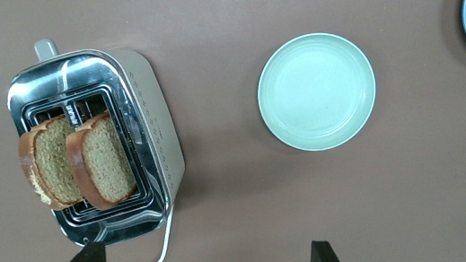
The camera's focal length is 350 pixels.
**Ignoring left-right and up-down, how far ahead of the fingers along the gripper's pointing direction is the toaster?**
About 31.1 cm.

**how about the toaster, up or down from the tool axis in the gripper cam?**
Up.

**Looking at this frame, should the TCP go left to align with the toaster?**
Yes.

